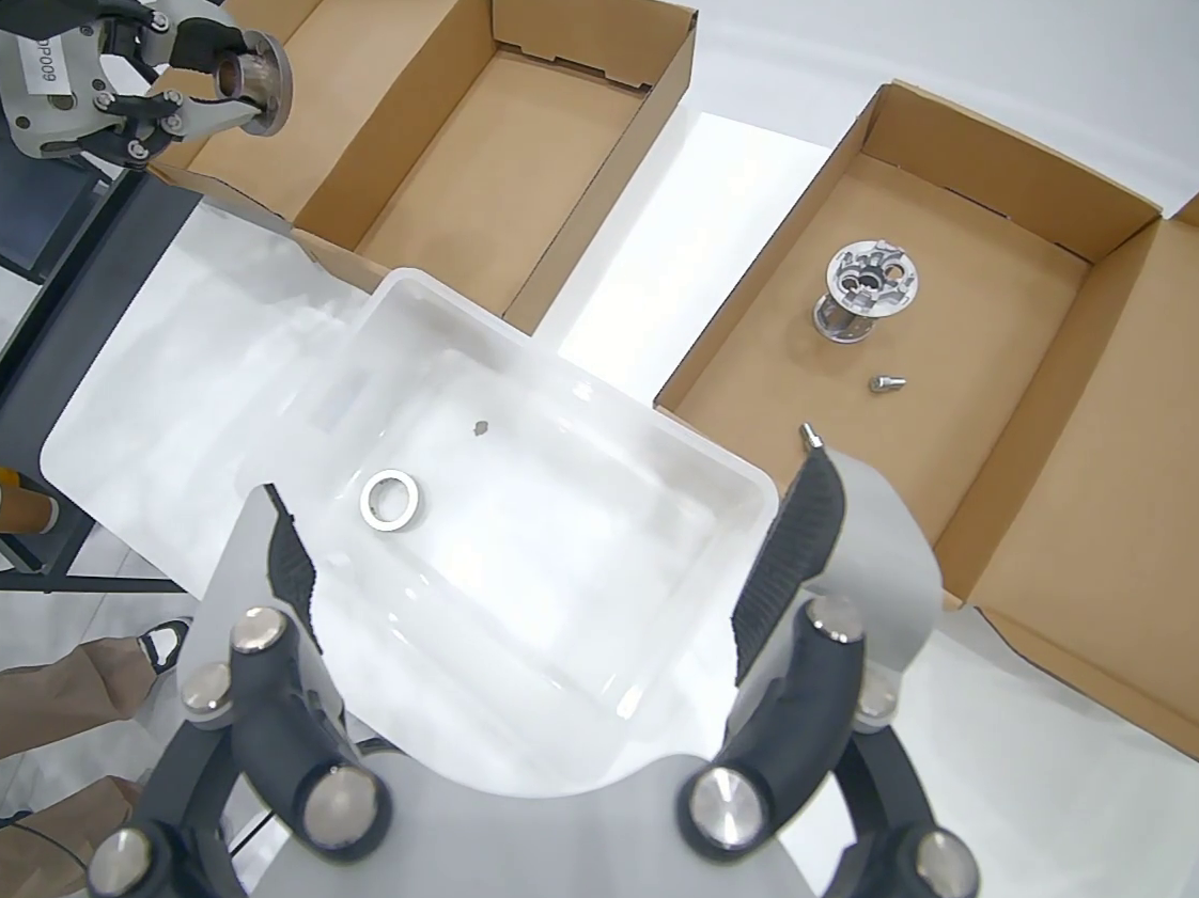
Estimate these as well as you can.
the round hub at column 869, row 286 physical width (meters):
0.054
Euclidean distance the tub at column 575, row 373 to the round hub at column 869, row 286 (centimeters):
21.0
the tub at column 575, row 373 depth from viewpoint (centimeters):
33.3
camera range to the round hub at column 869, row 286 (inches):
13.4
